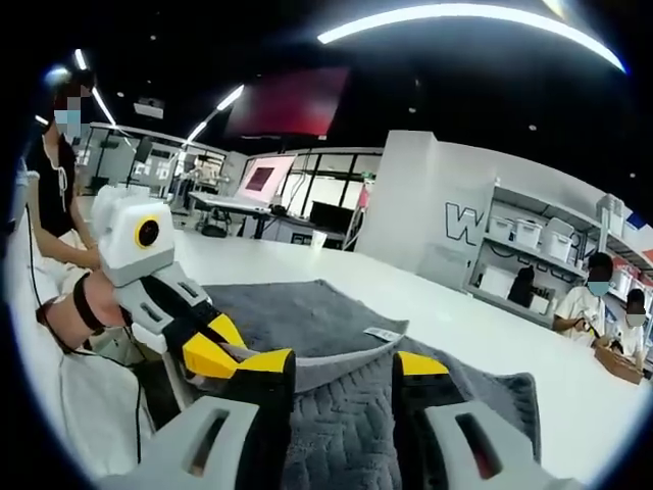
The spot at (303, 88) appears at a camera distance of 66 cm.
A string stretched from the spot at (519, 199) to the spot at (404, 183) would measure 157 cm.
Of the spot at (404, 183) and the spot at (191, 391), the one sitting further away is the spot at (404, 183).
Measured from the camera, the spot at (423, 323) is 43 cm away.
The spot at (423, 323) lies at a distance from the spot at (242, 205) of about 65 cm.
